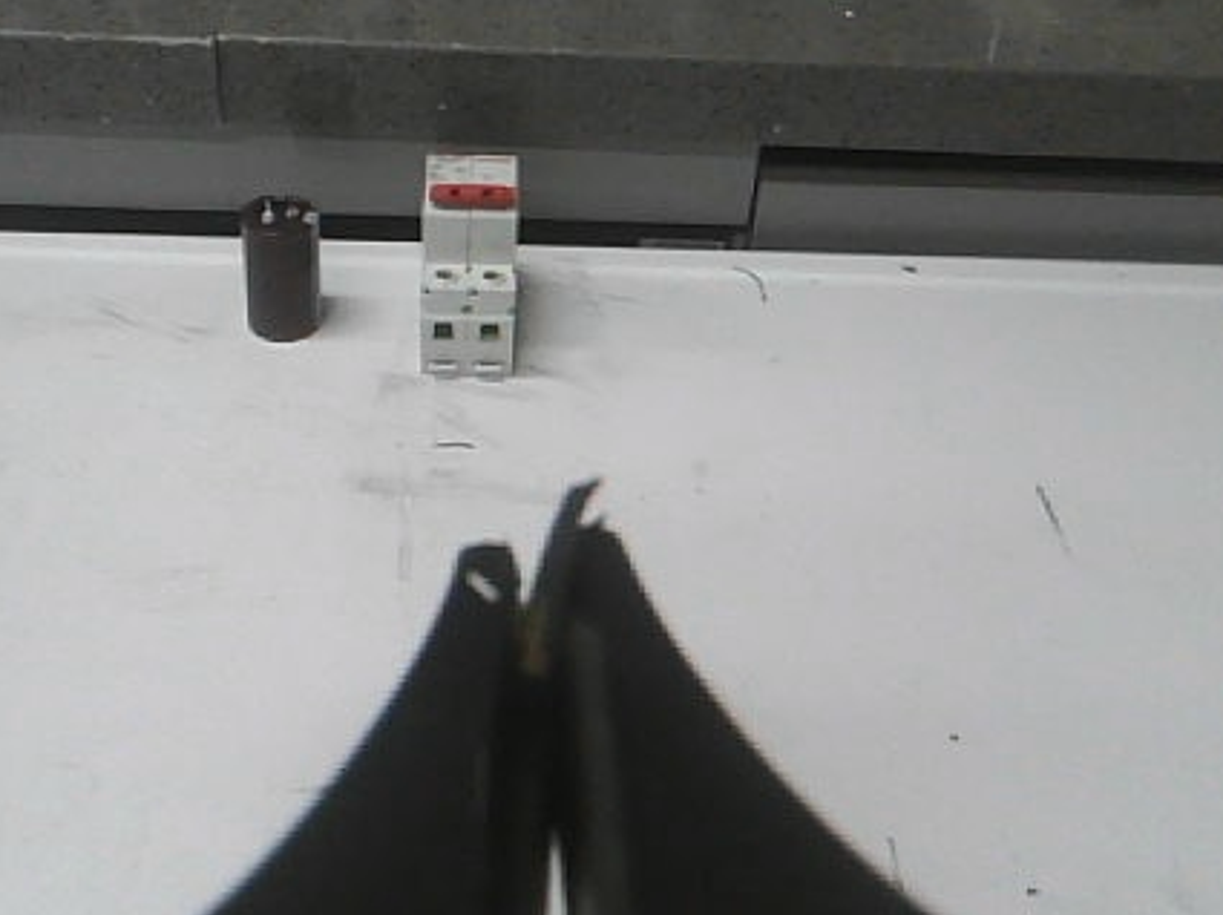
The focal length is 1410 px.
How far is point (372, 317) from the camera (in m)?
0.572
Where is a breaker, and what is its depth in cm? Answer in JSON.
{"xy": [467, 205], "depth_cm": 51.5}
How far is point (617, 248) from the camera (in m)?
0.624
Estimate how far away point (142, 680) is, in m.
0.417
